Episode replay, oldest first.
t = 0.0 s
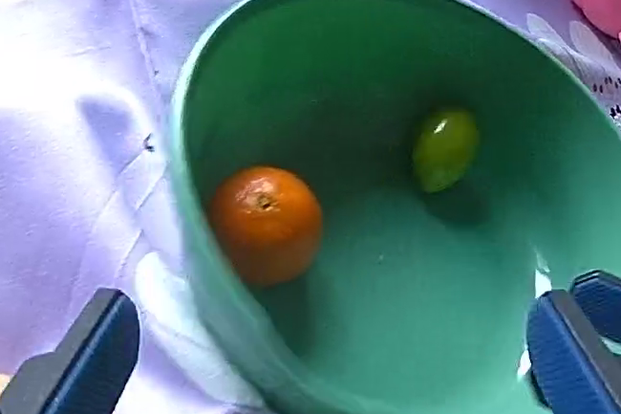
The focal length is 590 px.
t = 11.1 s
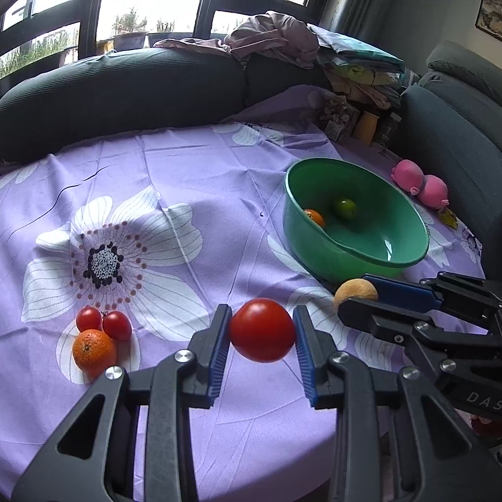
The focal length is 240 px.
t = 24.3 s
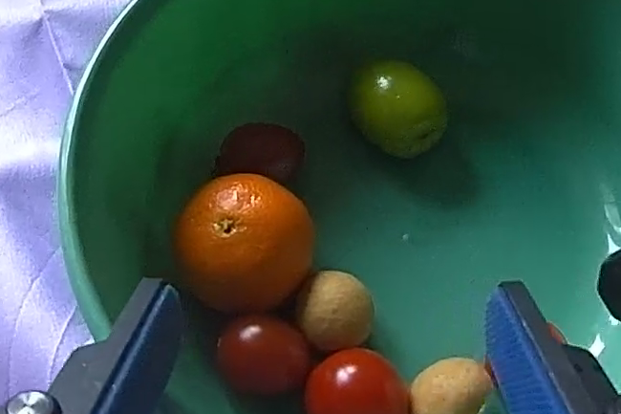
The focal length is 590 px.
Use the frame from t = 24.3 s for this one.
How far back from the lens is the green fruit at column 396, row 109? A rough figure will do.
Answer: ~22 cm
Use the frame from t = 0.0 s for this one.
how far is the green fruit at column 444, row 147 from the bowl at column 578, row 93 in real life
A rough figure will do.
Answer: ~7 cm
